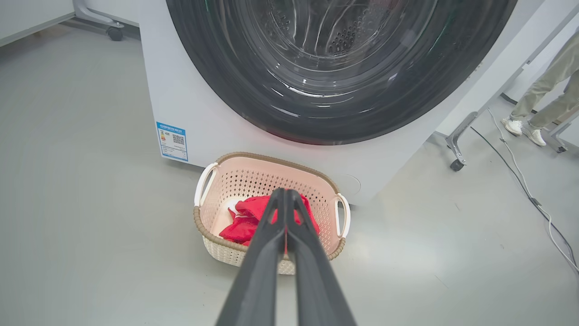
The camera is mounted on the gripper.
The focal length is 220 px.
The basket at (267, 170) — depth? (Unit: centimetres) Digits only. 50.9
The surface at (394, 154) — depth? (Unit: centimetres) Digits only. 48.4
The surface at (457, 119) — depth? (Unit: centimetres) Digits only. 101.1
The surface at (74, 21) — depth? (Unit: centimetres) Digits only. 90.9
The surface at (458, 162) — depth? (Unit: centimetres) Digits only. 98.2
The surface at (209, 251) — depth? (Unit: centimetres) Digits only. 35.8
